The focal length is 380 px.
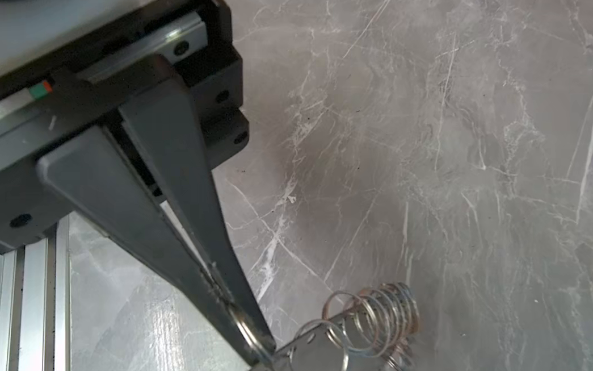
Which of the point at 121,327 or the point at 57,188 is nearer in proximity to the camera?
the point at 57,188

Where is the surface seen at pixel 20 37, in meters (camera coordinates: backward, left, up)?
(-0.068, 0.049, 0.025)

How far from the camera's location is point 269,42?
42.0 centimetres

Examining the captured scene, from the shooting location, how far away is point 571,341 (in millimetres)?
238

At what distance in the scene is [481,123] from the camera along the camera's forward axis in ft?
1.079

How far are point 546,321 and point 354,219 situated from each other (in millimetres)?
139

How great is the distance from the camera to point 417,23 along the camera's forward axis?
0.401m

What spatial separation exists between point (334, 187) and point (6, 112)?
243 mm

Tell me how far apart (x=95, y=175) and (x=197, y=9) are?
0.063m

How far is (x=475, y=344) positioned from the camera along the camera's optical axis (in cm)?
24.5

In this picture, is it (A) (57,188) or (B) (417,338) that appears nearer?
(A) (57,188)

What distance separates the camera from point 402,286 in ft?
0.870

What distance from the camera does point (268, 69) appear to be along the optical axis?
0.400 meters

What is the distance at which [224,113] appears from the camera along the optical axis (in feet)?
0.525

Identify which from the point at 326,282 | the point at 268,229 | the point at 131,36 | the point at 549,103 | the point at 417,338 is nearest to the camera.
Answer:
the point at 131,36

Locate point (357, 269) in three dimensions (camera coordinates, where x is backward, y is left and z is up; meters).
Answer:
(-0.280, -0.044, -0.058)

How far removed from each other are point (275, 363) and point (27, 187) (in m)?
0.087

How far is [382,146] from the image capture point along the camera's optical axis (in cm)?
33.2

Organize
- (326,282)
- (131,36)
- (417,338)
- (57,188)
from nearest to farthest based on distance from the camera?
(57,188), (131,36), (417,338), (326,282)

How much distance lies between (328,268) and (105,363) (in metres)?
0.177

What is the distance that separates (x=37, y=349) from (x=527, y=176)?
1.309 feet

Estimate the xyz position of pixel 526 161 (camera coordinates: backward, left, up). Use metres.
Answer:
(-0.305, -0.179, 0.017)
